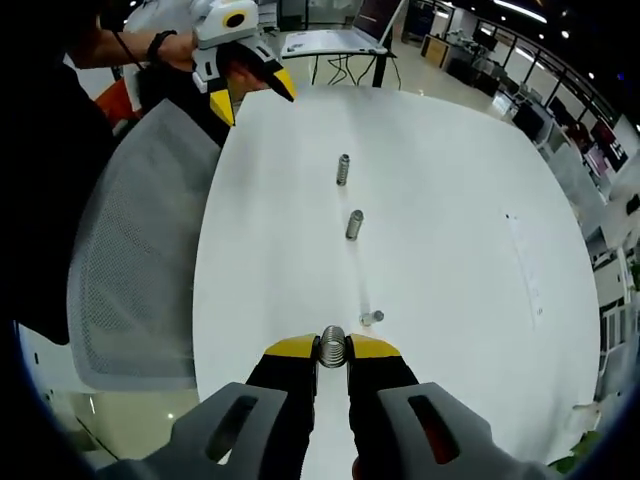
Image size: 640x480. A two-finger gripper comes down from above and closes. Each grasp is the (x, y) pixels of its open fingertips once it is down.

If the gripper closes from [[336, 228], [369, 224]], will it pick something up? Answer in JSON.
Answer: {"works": true}

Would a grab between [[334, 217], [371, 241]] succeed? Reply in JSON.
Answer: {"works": true}

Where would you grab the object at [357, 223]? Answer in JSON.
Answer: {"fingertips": [[340, 244], [365, 211]]}

